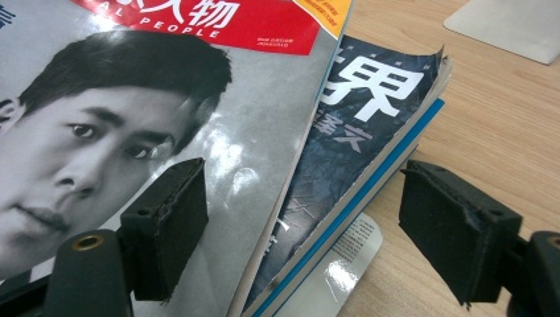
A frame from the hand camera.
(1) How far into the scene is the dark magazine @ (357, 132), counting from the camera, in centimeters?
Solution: 12.3 centimeters, roughly.
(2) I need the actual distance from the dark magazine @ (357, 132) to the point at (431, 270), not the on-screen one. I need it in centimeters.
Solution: Around 7.9 centimeters.
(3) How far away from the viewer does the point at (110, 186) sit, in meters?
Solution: I'd estimate 0.104 meters.
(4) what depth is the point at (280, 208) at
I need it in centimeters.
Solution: That's 10.7 centimeters.
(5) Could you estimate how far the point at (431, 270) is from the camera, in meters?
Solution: Around 0.139 meters.
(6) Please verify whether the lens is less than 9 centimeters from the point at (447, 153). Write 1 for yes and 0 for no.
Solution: 0
